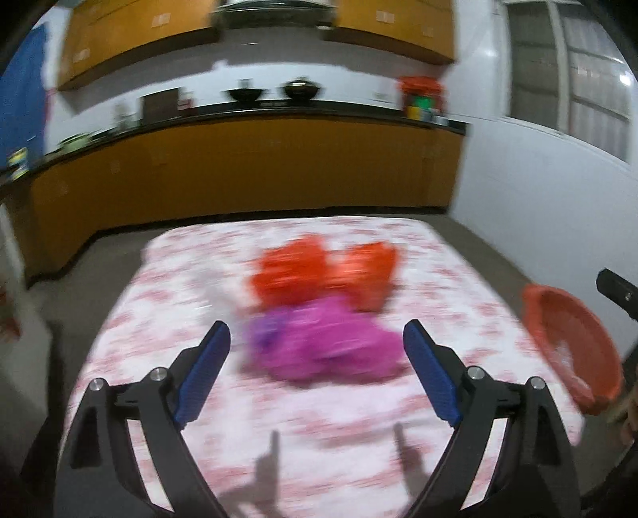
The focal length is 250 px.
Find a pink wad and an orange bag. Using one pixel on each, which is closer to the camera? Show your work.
Pink wad: pixel (323, 345), depth ≈ 18.3 cm
Orange bag: pixel (319, 273), depth ≈ 25.2 cm
Compare the depths: 18.3 < 25.2
Closer to the camera: pink wad
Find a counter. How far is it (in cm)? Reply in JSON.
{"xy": [168, 287], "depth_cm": 29.4}
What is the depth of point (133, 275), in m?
1.083
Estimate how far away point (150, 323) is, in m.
0.236
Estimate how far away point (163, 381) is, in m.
0.061
